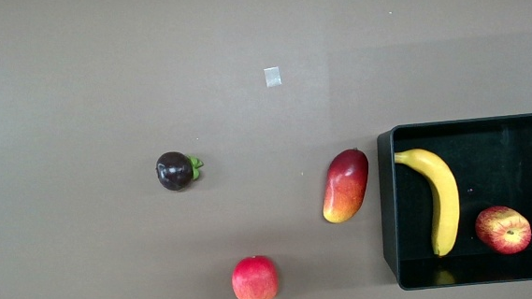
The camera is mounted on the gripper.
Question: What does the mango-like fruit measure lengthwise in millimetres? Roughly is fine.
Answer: 115

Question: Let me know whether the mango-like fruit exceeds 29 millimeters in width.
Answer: Yes.

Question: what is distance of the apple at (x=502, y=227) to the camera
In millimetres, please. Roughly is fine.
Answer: 551

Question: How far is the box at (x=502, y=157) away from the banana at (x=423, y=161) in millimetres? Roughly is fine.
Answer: 156

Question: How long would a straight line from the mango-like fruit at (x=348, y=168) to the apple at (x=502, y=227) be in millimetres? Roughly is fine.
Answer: 253

